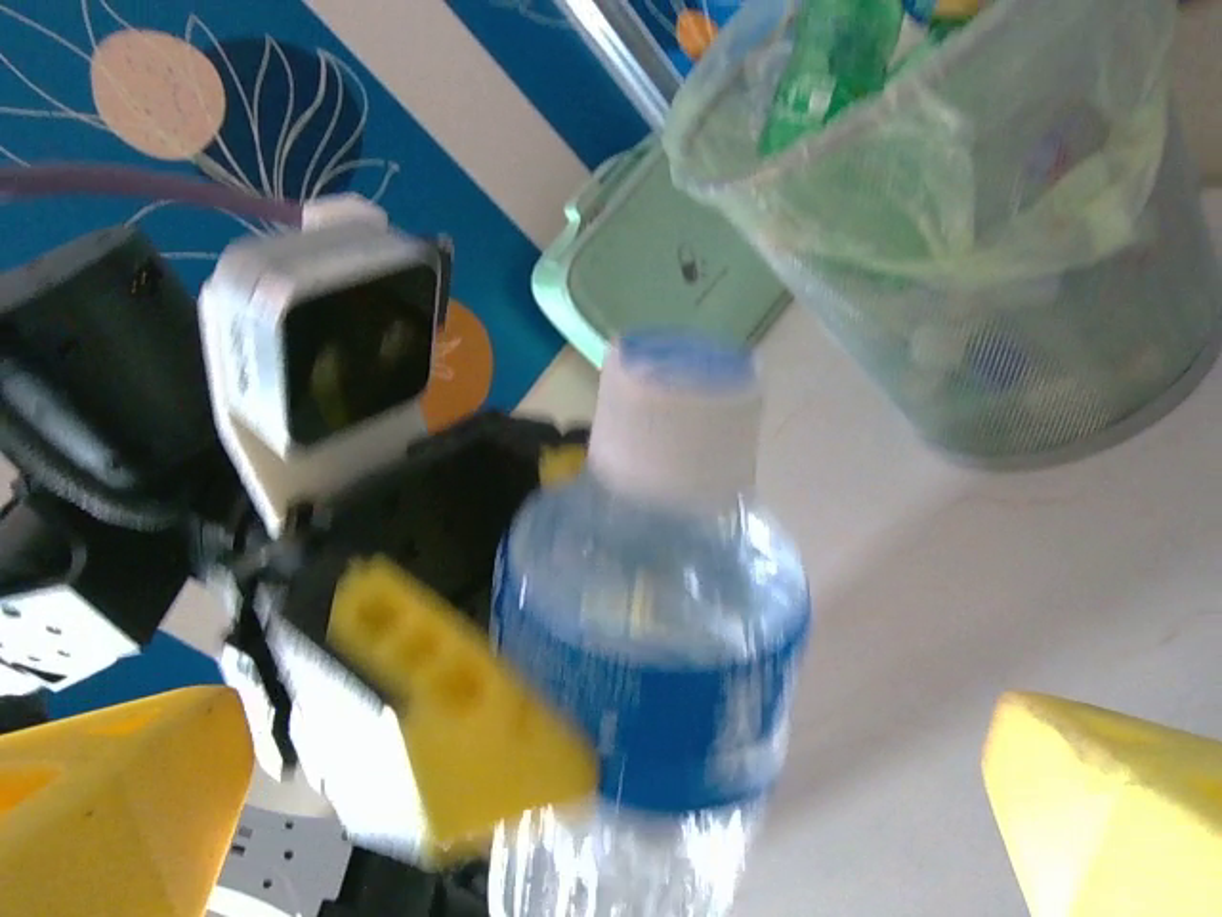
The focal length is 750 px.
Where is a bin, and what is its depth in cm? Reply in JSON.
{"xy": [990, 230], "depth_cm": 36.1}
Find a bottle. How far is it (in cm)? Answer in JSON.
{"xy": [652, 597], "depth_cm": 13.3}
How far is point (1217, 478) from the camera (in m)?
0.41
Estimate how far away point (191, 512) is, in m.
0.22
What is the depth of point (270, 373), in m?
0.16
